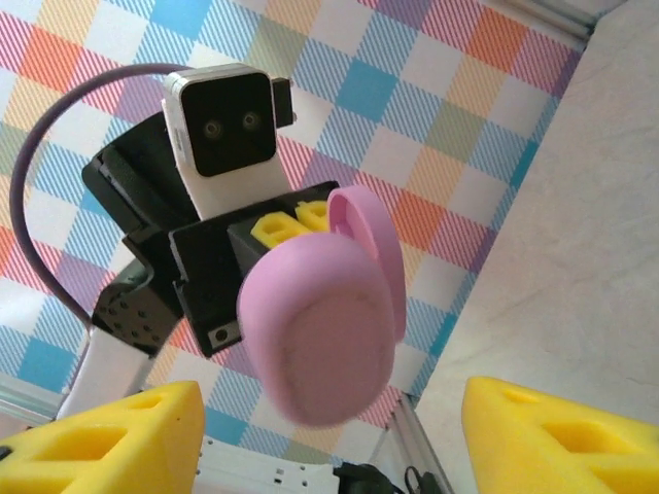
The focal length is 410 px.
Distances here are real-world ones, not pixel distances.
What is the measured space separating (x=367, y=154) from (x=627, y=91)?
377 millimetres

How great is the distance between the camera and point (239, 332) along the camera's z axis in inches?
7.88

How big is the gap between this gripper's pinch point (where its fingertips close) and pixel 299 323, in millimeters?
19

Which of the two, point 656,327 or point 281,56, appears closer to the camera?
point 656,327

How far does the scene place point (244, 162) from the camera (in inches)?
7.31

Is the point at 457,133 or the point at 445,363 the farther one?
the point at 457,133

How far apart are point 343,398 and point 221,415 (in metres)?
0.742

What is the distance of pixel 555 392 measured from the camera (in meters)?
0.403

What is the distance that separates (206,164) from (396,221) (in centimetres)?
59.2

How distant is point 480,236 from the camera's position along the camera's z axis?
747 millimetres

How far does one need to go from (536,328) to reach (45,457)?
50.6cm

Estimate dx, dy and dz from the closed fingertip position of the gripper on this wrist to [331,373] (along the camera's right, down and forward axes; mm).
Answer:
(0, -3, 12)

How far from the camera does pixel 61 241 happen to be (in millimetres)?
730

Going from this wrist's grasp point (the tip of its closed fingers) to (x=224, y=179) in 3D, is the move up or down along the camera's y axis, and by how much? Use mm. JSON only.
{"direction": "up", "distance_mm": 67}

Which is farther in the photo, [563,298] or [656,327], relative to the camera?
[563,298]

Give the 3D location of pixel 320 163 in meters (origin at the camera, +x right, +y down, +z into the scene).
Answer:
(-0.007, -0.153, 0.724)

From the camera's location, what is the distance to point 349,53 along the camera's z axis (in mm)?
707

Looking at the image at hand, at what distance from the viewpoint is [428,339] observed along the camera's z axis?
76.5 cm

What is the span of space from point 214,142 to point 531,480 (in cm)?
15.9

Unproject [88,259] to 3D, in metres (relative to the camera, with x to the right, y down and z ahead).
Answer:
(-0.432, 0.021, 0.734)

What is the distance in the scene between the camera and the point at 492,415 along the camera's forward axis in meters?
0.077

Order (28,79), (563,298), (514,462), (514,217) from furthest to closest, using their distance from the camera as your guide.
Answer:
(28,79) > (514,217) > (563,298) > (514,462)

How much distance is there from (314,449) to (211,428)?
202mm

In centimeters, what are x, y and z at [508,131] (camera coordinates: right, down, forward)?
(33.2, -21.3, 72.9)

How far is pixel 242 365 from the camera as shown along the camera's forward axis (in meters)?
0.760

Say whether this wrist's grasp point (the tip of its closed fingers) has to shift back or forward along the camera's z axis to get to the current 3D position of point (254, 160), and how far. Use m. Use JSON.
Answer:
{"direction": "forward", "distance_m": 0.095}

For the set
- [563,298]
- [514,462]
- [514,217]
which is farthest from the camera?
[514,217]
